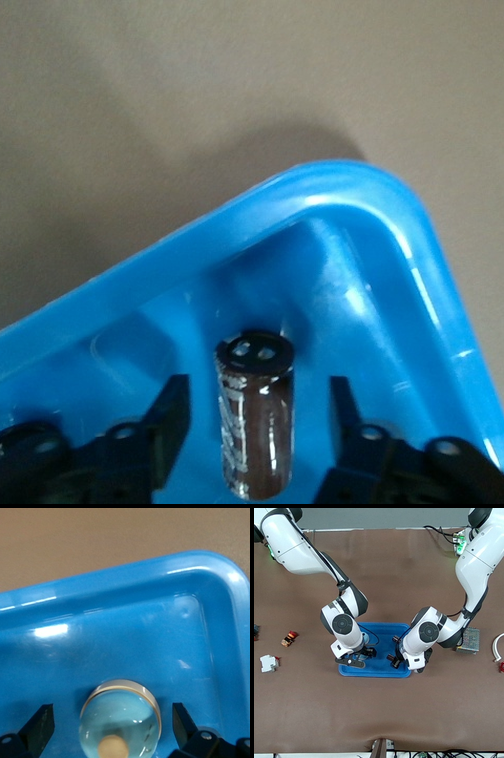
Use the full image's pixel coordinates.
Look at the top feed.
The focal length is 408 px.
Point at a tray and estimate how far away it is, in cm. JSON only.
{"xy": [292, 199], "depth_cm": 11.5}
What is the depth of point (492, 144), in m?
0.153
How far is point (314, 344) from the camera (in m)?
0.169
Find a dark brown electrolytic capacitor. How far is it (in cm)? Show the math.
Pixel: (253, 420)
Opposite edges: (221, 415), (292, 415)
Size in the image = 292 - 221 = 71 px
True size ≈ 2.7 cm
Distance from the camera = focal length * true size / size in the image = 408 * 2.7 / 71 = 15.5 cm
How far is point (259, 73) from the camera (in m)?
0.132
